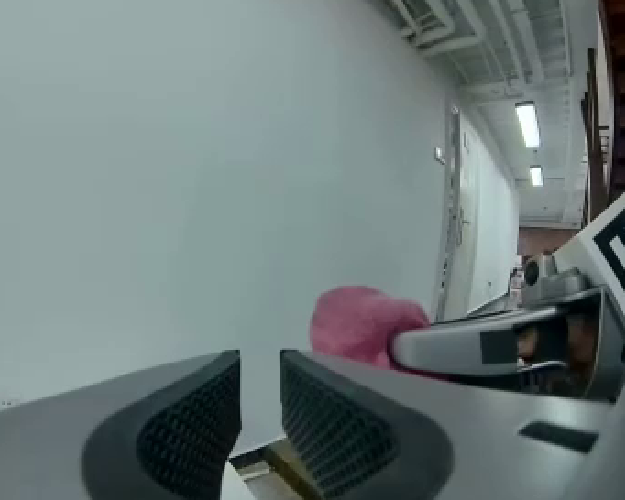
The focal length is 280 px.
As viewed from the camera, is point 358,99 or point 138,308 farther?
point 358,99

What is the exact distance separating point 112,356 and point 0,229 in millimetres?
442

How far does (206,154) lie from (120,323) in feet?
1.80

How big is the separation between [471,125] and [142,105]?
3.06m

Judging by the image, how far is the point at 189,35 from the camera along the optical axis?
25.41 inches

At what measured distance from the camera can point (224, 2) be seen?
703 mm

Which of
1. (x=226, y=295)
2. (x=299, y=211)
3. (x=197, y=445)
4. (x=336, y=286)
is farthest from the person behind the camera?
(x=336, y=286)

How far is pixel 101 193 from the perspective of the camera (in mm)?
556

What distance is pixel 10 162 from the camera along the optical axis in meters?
0.38

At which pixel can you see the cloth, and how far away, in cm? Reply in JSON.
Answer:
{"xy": [361, 323], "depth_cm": 19.4}

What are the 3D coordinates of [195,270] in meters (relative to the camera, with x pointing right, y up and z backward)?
(-0.343, -0.065, -0.767)

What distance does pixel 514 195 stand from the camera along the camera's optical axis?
4942 mm

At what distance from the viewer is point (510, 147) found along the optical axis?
3632 mm

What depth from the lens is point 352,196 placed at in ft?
4.13

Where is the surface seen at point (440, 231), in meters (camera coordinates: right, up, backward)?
(0.976, 0.126, -2.070)

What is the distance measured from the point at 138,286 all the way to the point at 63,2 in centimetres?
83.1

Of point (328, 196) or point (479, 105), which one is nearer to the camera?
point (328, 196)

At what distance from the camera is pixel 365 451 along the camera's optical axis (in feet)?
0.24
